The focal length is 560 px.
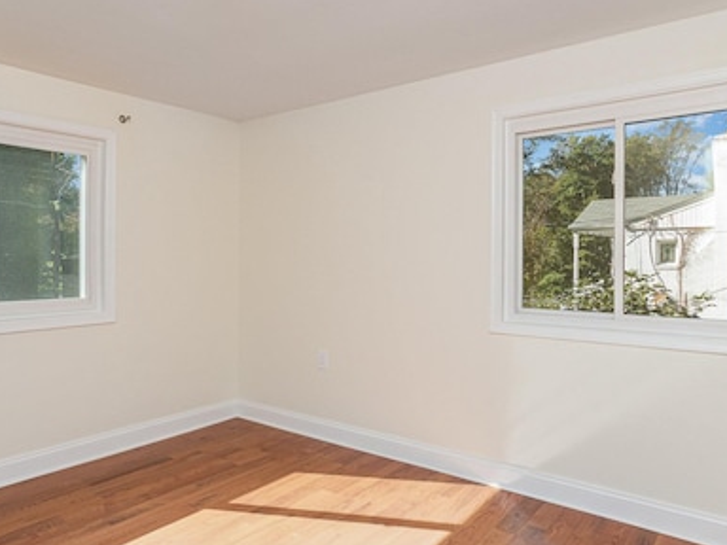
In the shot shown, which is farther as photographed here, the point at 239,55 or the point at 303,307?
the point at 303,307

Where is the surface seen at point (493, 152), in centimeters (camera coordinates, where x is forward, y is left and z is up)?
(328, -71, 68)

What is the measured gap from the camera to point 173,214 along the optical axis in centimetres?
393

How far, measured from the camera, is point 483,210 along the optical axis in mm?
3318

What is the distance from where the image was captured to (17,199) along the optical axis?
3.11 meters

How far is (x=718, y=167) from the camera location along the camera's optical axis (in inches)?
110

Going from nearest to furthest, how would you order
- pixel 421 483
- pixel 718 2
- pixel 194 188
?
pixel 718 2
pixel 421 483
pixel 194 188

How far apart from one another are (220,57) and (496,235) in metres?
1.82

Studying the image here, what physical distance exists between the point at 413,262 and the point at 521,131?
98 cm

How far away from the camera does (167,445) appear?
3.69m

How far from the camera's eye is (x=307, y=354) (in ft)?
13.5

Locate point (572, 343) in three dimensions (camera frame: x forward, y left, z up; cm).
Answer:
(307, -106, -37)

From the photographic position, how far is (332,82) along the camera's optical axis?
11.4 feet

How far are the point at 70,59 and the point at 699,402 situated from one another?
3567 mm

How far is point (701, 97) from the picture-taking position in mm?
2784

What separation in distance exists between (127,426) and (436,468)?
2.03 metres

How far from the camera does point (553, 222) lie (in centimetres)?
326

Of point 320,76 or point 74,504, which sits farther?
point 320,76

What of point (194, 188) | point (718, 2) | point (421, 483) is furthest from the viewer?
point (194, 188)

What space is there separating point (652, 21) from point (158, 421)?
12.1 ft

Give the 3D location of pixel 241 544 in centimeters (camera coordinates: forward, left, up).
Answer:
(247, 56, -122)

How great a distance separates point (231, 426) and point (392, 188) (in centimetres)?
214

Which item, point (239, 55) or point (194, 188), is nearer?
point (239, 55)
